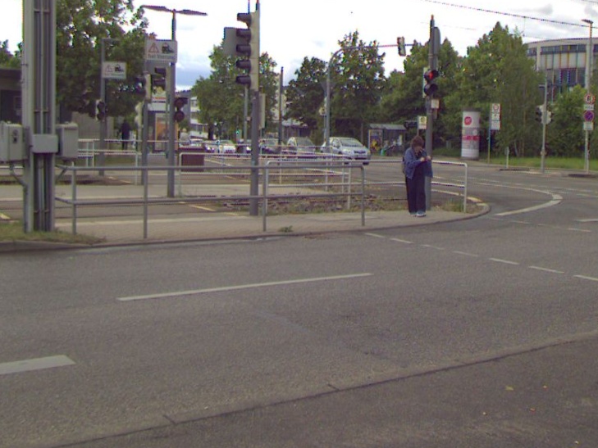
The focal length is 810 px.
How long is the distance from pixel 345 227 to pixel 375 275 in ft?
14.0

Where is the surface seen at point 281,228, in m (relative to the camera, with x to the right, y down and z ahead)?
(-0.26, 0.06, 12.17)

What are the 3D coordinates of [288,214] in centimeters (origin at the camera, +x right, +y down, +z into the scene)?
(-18, -18, 1428)

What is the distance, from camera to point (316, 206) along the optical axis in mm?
16019

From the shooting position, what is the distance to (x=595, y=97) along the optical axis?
55.9m

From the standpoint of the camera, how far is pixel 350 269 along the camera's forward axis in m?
8.76

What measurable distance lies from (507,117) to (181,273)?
2207 inches

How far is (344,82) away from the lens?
7547 cm

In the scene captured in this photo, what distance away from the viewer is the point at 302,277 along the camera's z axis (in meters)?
8.43

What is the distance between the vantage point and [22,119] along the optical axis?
1106 centimetres

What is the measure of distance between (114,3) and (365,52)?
150 ft

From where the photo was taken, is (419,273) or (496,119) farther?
(496,119)

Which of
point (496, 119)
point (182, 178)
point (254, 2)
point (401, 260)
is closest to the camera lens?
point (401, 260)

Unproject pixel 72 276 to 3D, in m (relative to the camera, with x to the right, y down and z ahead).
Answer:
(-2.29, 0.50, 8.22)

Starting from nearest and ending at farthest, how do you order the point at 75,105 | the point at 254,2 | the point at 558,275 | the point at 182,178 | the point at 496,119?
the point at 558,275
the point at 254,2
the point at 182,178
the point at 75,105
the point at 496,119

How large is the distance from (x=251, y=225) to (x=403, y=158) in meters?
4.35

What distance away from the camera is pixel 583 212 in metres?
16.4

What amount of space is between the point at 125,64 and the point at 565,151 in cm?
3762

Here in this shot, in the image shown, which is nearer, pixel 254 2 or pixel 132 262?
pixel 132 262

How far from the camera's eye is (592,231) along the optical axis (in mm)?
13044

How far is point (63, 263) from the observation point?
8.96 meters

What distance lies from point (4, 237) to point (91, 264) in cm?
190

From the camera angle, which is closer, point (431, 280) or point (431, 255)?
point (431, 280)
